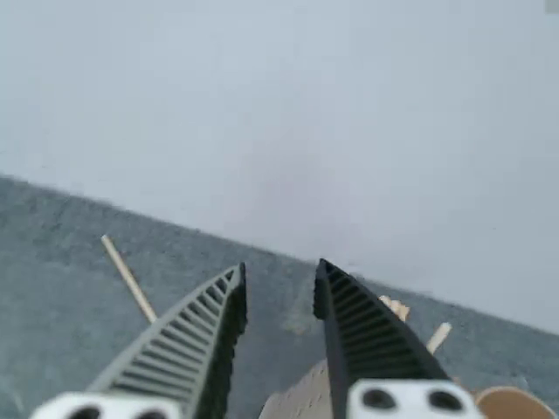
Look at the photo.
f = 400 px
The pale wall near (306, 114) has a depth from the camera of 37.2 cm.
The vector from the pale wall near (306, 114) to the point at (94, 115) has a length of 21.2 cm.
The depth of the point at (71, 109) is 39.9 cm.
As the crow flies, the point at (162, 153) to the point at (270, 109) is 13.3 cm.
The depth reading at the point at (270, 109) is 37.5 cm.
